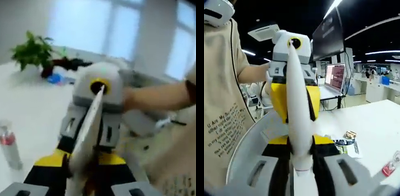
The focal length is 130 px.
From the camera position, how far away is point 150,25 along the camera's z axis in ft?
6.307

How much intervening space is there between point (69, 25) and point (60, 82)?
1.561m

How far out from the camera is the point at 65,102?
737 mm

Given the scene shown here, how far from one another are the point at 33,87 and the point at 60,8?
185.5 cm

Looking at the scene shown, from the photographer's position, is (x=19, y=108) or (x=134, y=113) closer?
(x=19, y=108)

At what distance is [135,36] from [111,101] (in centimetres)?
225.3

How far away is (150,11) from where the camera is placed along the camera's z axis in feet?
5.947

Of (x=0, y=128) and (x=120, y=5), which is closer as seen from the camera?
(x=0, y=128)

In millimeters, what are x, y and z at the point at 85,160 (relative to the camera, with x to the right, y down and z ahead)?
(-9, 52, 98)

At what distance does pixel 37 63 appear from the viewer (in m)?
0.829

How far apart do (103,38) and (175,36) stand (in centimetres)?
145.0

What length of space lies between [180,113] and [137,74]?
1422 millimetres

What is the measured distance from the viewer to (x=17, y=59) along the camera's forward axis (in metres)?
0.805

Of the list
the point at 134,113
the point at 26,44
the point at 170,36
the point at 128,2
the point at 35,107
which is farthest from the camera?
the point at 170,36

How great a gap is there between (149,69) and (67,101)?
197.9 centimetres

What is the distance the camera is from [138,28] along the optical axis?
196.5 cm

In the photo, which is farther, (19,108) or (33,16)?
(33,16)

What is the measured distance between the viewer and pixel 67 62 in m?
1.294

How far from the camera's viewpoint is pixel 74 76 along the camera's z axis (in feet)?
3.863

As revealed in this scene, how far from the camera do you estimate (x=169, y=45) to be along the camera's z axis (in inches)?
80.02

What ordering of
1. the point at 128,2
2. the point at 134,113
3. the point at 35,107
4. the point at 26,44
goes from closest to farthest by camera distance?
the point at 35,107 < the point at 26,44 < the point at 134,113 < the point at 128,2

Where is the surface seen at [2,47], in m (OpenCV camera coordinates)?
(-1.980, -1.113, 2.026)

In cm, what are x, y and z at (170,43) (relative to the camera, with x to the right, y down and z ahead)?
(144.4, -101.5, 201.5)
